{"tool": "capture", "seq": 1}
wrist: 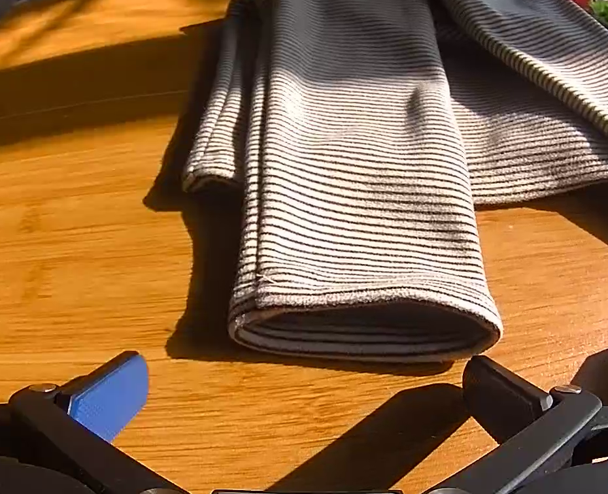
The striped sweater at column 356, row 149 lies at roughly 212 mm from the camera.
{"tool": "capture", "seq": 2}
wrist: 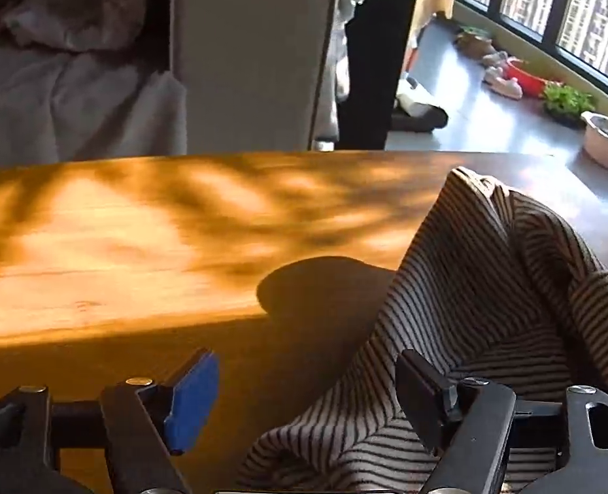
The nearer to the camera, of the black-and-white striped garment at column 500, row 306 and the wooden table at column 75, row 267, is the black-and-white striped garment.
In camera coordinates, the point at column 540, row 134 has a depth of 1922 mm.
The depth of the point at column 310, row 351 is 244 mm.
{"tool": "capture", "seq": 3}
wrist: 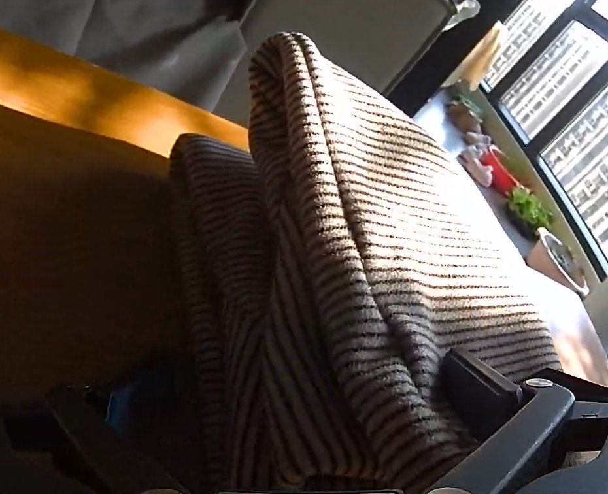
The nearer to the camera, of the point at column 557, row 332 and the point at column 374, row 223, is the point at column 374, row 223.
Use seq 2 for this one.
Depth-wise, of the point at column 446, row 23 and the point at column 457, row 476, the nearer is the point at column 457, row 476.
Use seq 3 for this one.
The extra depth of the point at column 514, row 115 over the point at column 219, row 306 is 2908 mm.
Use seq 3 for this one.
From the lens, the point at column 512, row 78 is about 3152 mm away.
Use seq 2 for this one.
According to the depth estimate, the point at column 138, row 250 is 285 mm from the camera.
